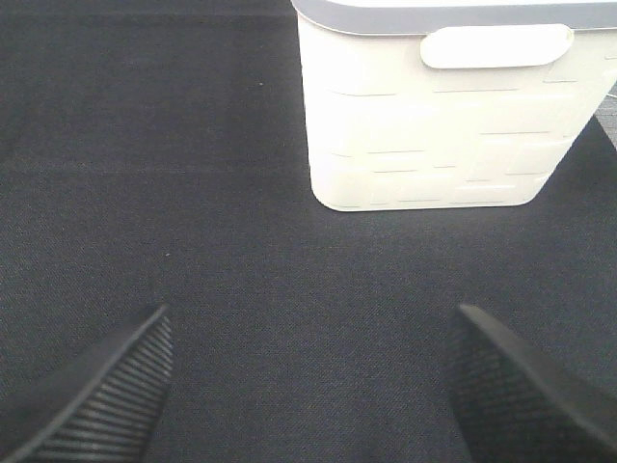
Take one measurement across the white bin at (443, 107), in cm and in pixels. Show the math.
Real size: about 19.6 cm
Opposite edges: (305, 106), (598, 106)
Apparent size = 598 - 305 = 293 px
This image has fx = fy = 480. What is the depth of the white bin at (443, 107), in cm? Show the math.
Depth = focal length * real size / apparent size = 480 * 19.6 / 293 = 32.1 cm
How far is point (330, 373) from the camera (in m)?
0.337
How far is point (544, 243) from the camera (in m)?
0.405
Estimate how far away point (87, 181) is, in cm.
44.5
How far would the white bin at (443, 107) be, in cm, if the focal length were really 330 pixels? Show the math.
Depth = focal length * real size / apparent size = 330 * 19.6 / 293 = 22.1 cm
